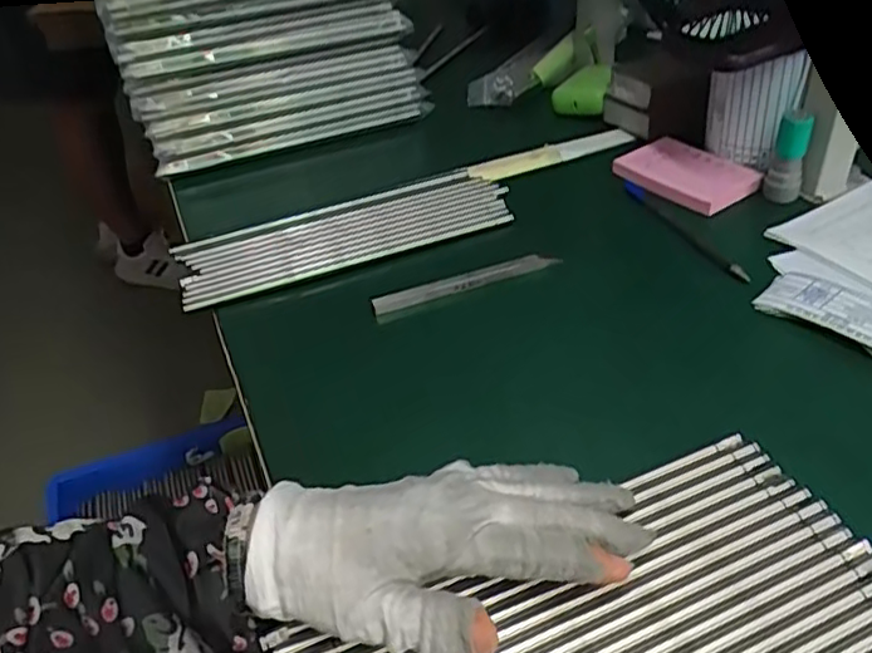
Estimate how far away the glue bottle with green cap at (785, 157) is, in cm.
53.5
